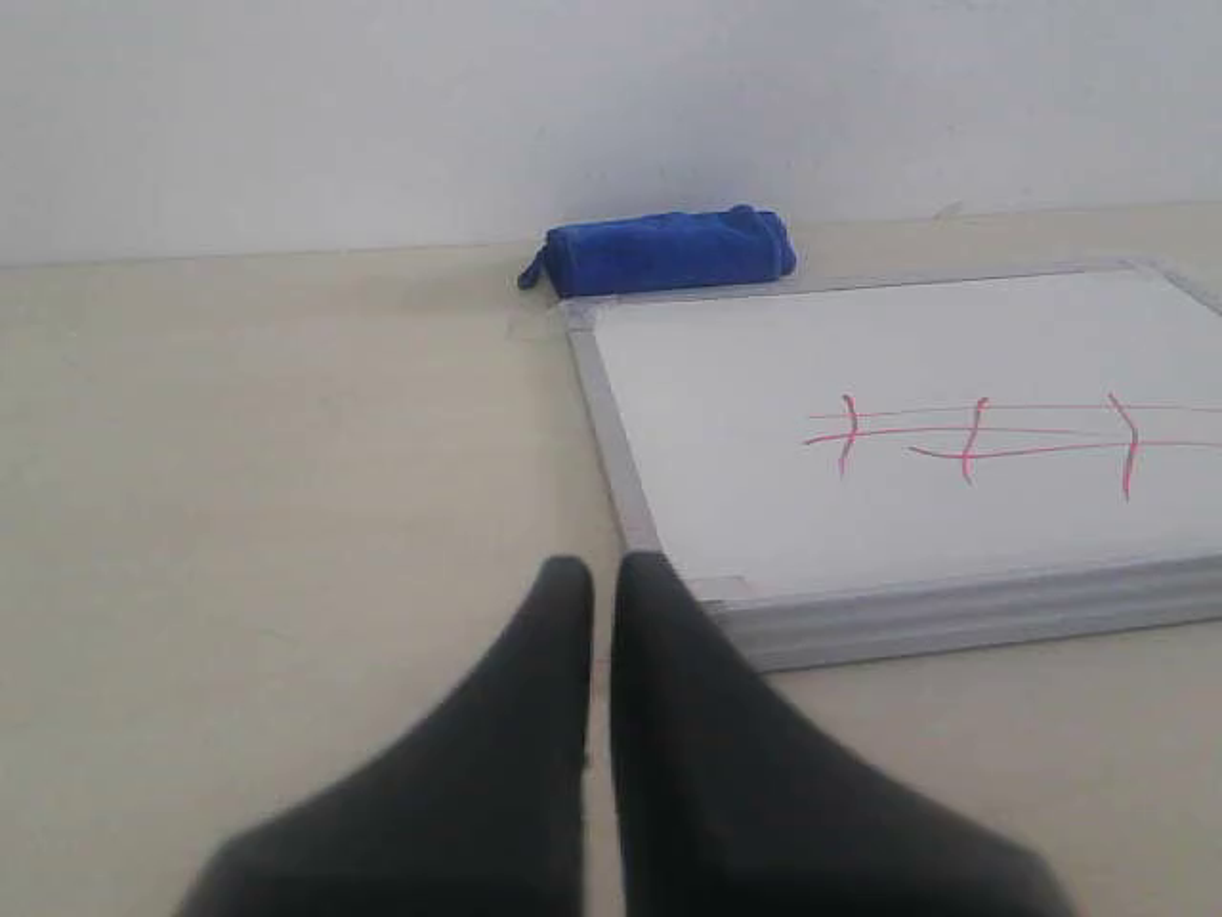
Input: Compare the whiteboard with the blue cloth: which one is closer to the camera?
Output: Between the whiteboard and the blue cloth, the one that comes first in depth is the whiteboard.
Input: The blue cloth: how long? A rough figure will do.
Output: The longest visible dimension of the blue cloth is 172 mm.
